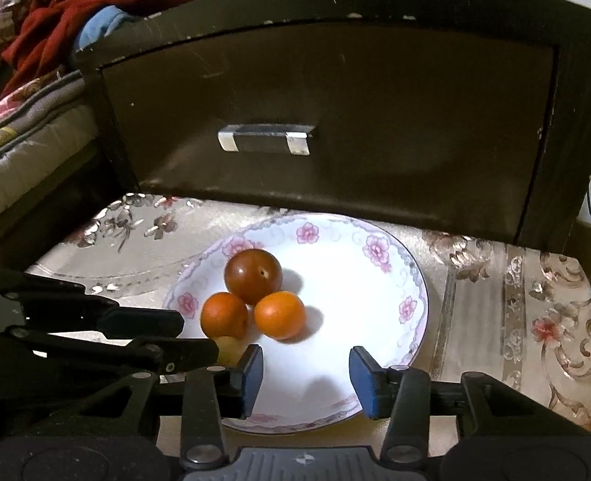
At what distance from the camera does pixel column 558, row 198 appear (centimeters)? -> Close to 20.5cm.
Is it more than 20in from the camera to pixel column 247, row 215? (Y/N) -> N
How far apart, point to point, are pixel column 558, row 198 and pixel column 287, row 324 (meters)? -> It's about 0.225m.
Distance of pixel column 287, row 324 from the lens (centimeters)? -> Somewhere near 21.4cm.
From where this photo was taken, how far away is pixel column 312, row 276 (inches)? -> I'd estimate 10.3in.
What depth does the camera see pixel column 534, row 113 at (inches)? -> Its depth is about 7.2in.
